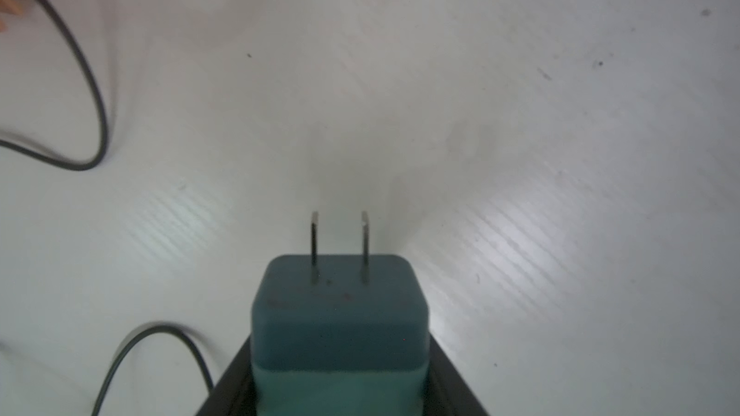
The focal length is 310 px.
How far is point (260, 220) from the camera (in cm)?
13.8
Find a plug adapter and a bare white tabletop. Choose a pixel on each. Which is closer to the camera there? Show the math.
Plug adapter: pixel (339, 325), depth ≈ 6.6 cm
Bare white tabletop: pixel (522, 86), depth ≈ 11.5 cm
Compare the depths: 6.6 < 11.5
Answer: plug adapter
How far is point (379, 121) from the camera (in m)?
0.12
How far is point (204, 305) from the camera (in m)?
0.15
